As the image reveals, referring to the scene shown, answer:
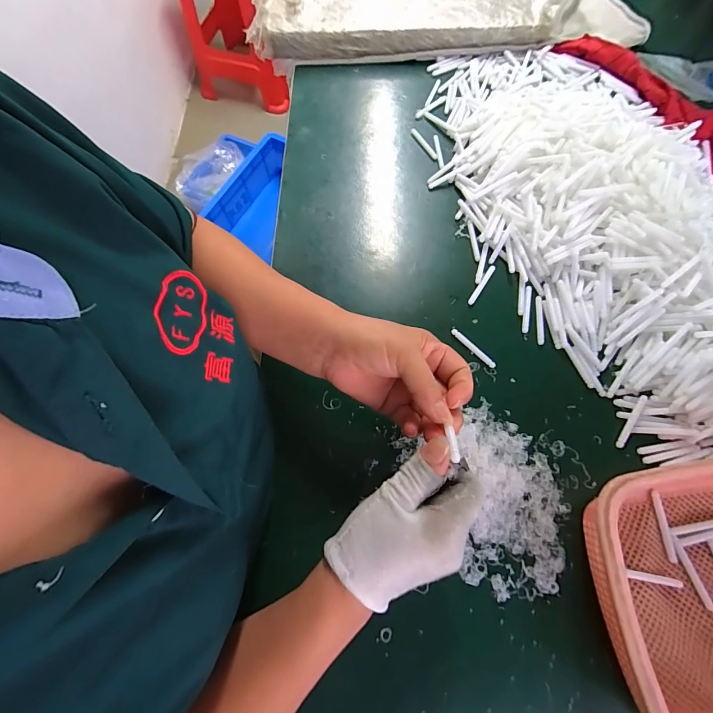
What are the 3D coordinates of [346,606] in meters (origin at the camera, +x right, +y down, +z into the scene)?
(-0.007, 0.163, 0.229)

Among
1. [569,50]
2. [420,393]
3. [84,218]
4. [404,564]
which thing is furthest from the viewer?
[569,50]

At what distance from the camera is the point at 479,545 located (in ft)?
1.042

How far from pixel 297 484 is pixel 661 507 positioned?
340 millimetres

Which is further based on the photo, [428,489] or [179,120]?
[179,120]

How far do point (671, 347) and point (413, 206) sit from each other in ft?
1.059

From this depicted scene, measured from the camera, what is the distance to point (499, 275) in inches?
16.39

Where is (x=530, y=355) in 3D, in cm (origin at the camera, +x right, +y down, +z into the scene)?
(19.1, -0.2, 38.7)

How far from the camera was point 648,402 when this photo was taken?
36.2cm

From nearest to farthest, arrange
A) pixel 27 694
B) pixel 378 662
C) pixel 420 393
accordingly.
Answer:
pixel 27 694
pixel 420 393
pixel 378 662

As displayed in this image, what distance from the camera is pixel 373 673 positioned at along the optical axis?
0.291 metres

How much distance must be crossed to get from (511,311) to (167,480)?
1.222 feet

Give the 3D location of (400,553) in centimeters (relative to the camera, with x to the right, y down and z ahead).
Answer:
(2.7, 12.3, 22.0)

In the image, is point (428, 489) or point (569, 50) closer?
point (428, 489)

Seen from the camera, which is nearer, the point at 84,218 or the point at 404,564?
the point at 84,218

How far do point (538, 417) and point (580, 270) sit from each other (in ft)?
0.596

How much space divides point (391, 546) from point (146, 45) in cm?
171.8

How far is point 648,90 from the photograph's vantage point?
0.502 m

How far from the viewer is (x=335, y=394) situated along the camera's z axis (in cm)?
36.9

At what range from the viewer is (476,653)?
0.964 ft

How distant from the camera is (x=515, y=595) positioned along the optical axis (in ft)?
1.015

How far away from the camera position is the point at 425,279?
415 mm

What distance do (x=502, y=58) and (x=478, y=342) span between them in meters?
0.474
